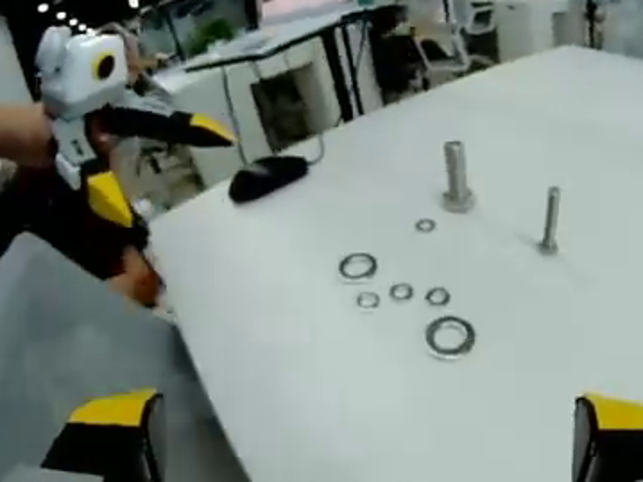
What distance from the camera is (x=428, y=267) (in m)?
0.304

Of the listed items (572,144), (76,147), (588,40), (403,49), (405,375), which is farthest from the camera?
(588,40)

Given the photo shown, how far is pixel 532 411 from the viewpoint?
0.181m

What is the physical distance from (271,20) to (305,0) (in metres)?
0.146

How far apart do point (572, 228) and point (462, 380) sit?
18.3cm

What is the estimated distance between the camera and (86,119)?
0.289 m

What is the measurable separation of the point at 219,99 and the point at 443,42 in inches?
57.54

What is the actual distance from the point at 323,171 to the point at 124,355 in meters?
0.340

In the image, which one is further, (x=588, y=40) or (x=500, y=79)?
(x=588, y=40)

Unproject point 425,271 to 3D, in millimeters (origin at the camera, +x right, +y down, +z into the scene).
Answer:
(84, 25, 301)

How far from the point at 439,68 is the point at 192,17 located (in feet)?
11.474

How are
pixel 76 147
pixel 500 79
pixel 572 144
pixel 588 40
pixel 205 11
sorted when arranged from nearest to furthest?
pixel 76 147, pixel 572 144, pixel 500 79, pixel 588 40, pixel 205 11

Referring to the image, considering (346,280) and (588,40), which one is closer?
(346,280)

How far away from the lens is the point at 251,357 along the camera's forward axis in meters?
0.279

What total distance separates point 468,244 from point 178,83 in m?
2.252

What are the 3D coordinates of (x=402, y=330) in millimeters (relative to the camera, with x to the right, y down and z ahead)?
(57, 64, 262)

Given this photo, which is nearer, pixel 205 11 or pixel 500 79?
pixel 500 79

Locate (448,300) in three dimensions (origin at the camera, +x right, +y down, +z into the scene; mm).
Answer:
(94, 44, 270)

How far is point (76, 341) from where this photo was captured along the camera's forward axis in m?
0.230

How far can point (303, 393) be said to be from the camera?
242 millimetres

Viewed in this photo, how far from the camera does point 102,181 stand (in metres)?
0.243

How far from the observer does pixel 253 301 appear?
329 mm

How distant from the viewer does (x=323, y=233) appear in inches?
15.11
